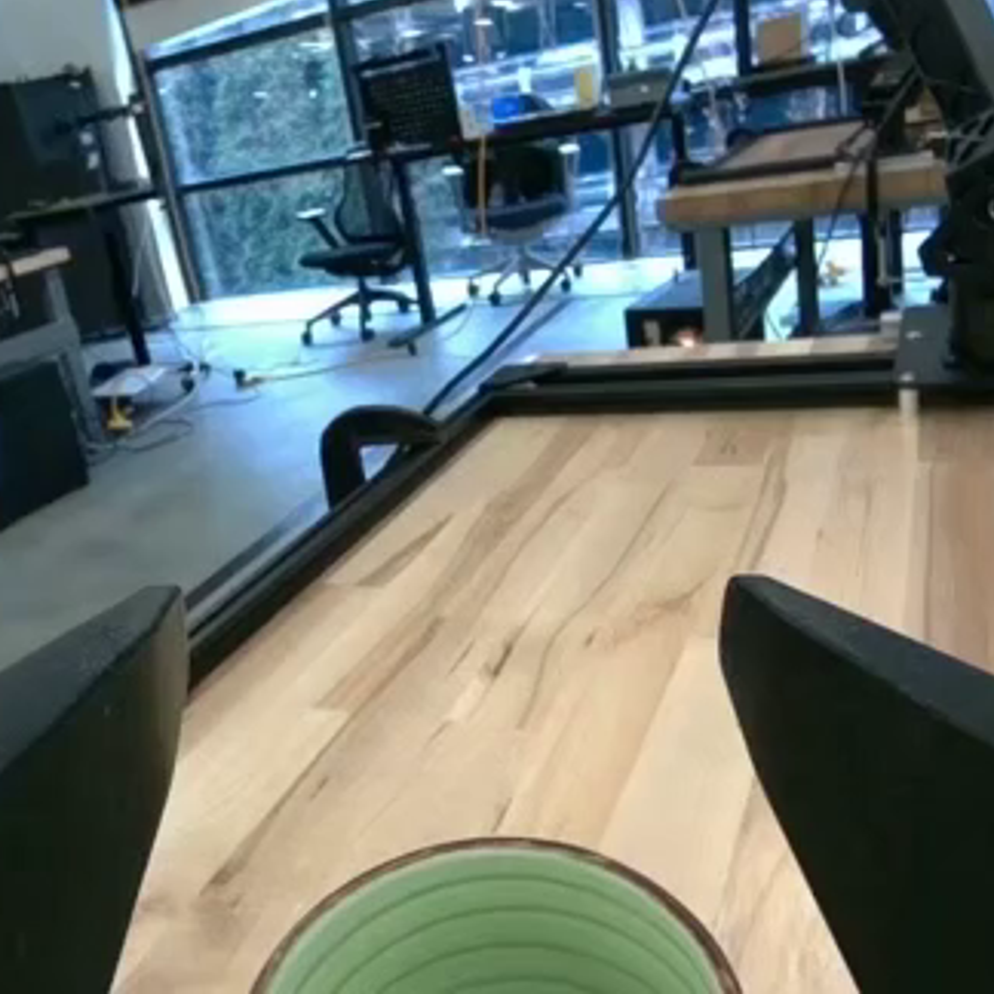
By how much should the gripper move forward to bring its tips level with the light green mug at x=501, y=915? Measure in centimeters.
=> For the fingertips to be even with the light green mug at x=501, y=915, the arm must advance 6 cm.
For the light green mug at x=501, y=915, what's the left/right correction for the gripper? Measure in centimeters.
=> The left/right displacement of the light green mug at x=501, y=915 relative to the tool tip is 2 cm right.
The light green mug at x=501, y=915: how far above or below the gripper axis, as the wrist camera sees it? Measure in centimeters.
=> Relative to where the jaws point in the wrist view, the light green mug at x=501, y=915 is 10 cm down.
